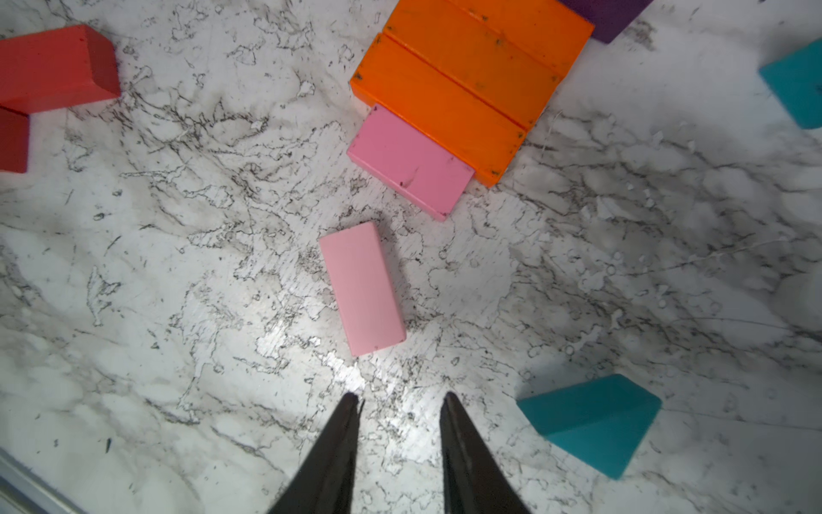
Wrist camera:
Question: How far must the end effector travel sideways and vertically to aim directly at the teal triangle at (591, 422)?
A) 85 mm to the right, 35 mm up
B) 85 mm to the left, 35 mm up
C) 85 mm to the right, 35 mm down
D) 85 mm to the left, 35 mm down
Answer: C) 85 mm to the right, 35 mm down

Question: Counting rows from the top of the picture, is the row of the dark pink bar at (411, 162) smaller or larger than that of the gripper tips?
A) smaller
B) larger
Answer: A) smaller

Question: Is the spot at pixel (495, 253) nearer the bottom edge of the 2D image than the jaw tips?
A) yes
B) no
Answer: B) no

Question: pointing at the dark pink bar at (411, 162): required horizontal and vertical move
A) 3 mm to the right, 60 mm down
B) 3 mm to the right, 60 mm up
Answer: B) 3 mm to the right, 60 mm up

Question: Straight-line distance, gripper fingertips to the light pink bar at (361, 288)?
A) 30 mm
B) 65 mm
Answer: B) 65 mm

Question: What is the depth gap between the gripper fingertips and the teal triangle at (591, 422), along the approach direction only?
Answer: 23 mm

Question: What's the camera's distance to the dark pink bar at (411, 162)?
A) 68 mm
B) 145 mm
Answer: B) 145 mm

